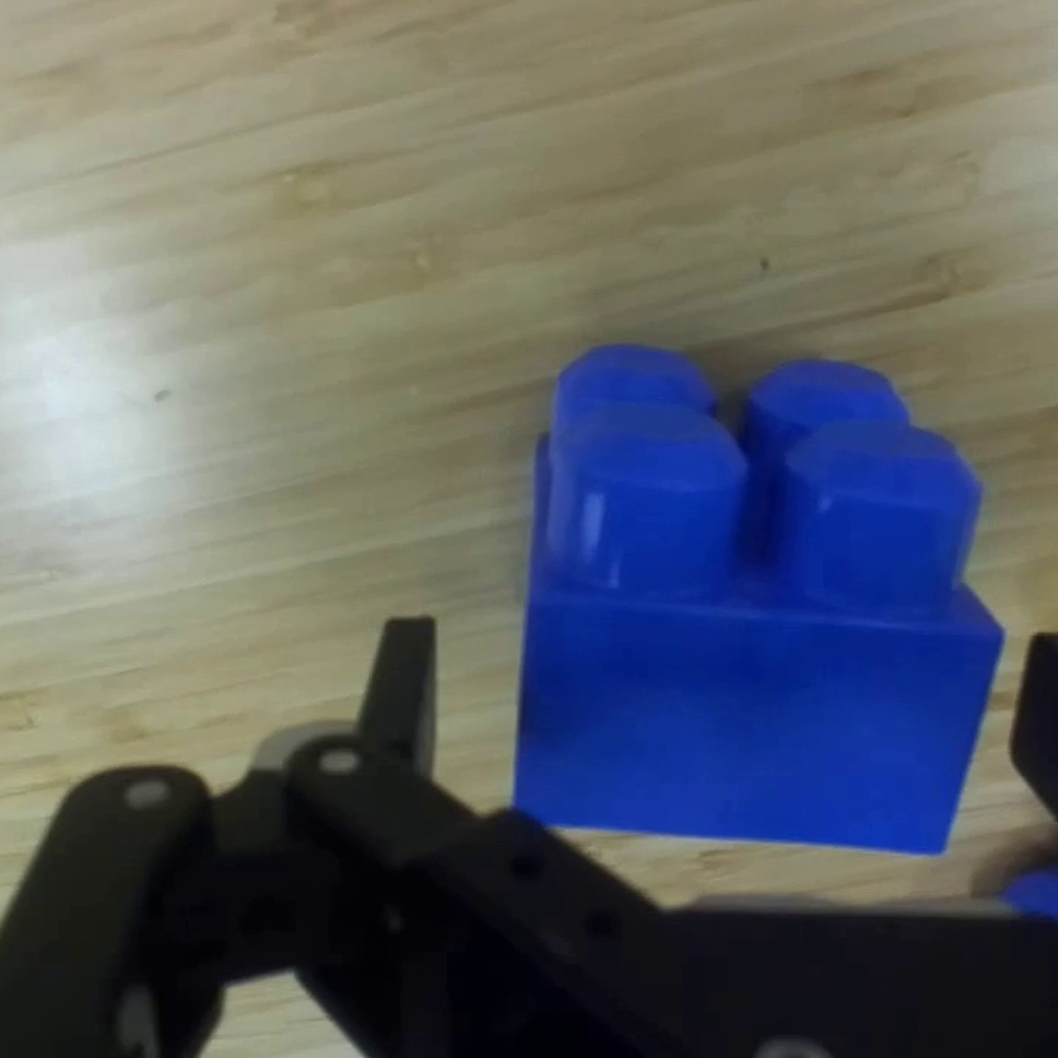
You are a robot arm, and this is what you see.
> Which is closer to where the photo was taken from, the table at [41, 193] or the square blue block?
The square blue block
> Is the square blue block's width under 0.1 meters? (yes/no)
Yes
